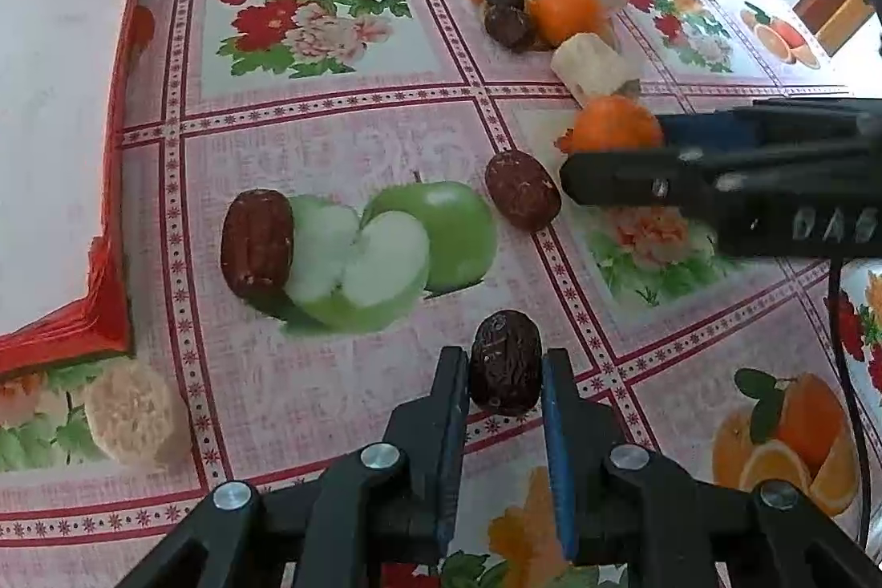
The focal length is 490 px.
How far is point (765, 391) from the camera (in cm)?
16.9
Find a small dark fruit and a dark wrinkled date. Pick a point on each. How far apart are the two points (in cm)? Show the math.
Small dark fruit: pixel (507, 26), depth ≈ 21.1 cm
Dark wrinkled date: pixel (258, 229), depth ≈ 12.1 cm
Gap across the image ≈ 11.5 cm
Depth gap = 21.1 - 12.1 = 9.0 cm
Straight-line distance = √(gap across the image² + depth gap²) = √(11.5² + 9.0²) = 14.6 cm
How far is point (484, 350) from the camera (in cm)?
11.8
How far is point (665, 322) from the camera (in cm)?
17.2
